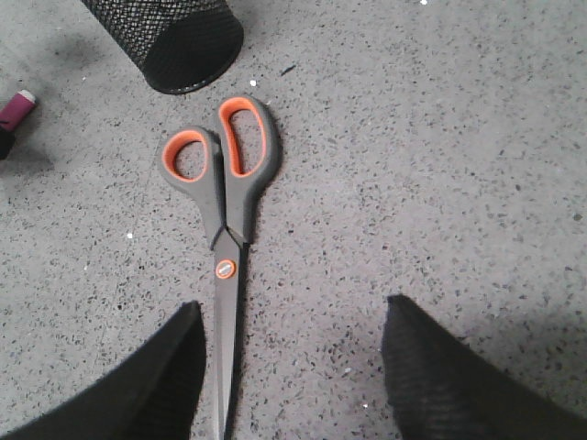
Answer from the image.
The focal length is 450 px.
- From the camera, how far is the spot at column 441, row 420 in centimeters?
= 7.9
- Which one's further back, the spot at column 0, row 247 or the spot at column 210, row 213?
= spot at column 0, row 247
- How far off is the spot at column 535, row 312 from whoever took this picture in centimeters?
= 18.8
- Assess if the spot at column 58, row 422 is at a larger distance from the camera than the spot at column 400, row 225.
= no
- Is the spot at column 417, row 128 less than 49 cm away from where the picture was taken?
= yes
